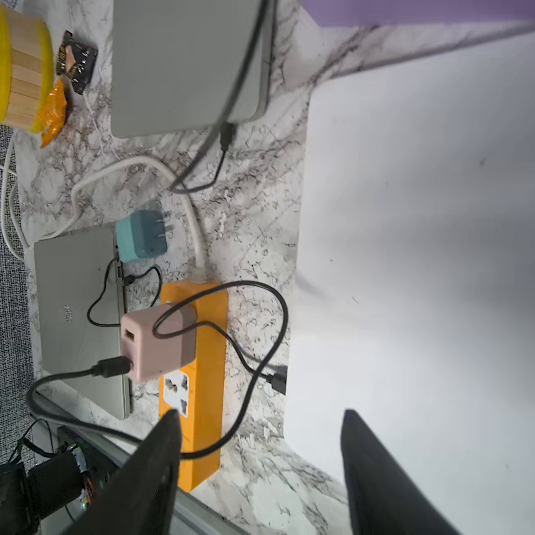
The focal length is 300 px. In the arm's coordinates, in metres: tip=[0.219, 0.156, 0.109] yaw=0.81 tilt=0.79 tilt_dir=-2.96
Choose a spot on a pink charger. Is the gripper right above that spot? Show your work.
Pink charger: pixel (157, 343)
Spot straight below the gripper: (367, 355)
Error right in the image ~ -0.121 m
Error up in the image ~ -0.005 m (as if seen from straight overhead; perspective puts the point's pixel above the landing spot)
Image right, in the arm's axes = (cos(yaw), sin(yaw)) = (cos(0.81), sin(0.81)) = (0.689, 0.724)
Image up, in the arm's axes = (-sin(yaw), cos(yaw)) = (-0.724, 0.689)
Move = error right * image right + error up * image up = -0.121 * (0.689, 0.724) + (-0.005) * (-0.724, 0.689) = (-0.080, -0.091) m
Goal = tip + move = (0.219, 0.156) + (-0.080, -0.091) = (0.139, 0.065) m
Length of the move = sqrt((-0.080)**2 + (-0.091)**2) = 0.121 m
Lined up (within 0.02 m)? 0.121 >= 0.02, so no
